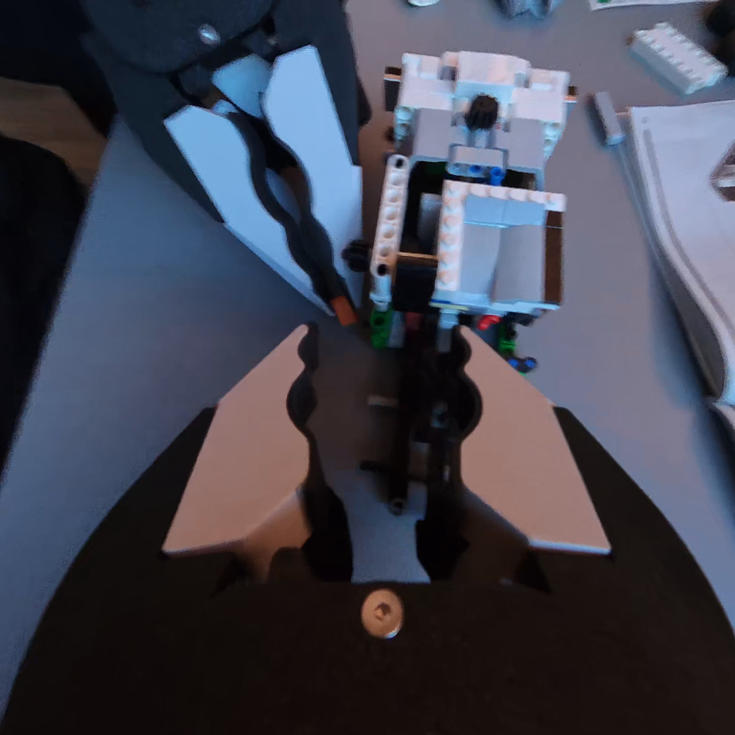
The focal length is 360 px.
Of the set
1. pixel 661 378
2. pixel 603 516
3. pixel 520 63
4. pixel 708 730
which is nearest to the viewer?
pixel 708 730

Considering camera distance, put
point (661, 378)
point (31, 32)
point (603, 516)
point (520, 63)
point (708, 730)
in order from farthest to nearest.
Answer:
point (31, 32) → point (661, 378) → point (520, 63) → point (603, 516) → point (708, 730)

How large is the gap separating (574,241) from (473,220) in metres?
0.100

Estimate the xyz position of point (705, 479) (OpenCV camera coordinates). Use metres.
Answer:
(0.164, 0.054, 0.165)

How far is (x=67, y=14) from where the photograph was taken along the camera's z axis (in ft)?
0.783

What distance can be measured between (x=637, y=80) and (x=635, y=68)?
0.011 metres

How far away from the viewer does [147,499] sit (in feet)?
0.238

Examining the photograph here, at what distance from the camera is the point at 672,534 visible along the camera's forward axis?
60mm

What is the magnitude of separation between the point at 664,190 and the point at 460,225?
0.159 meters

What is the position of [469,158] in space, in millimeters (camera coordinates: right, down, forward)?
(41, -83, 141)

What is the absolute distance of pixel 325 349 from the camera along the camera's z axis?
19.9cm

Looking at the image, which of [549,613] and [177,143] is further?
[177,143]

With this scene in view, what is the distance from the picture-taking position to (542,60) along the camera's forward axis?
23.8 centimetres

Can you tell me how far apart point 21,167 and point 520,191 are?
32.5 centimetres

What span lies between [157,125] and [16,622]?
0.226 metres

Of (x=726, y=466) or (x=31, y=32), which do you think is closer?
(x=726, y=466)

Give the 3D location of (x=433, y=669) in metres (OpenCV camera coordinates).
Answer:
(0.008, 0.037, 0.044)

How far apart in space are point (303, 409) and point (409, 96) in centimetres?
14.0

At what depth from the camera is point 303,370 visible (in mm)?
106

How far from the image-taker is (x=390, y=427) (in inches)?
7.27

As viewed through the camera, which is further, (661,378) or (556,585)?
(661,378)

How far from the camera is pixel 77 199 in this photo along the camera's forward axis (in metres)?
0.278

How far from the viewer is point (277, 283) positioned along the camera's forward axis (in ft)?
0.693
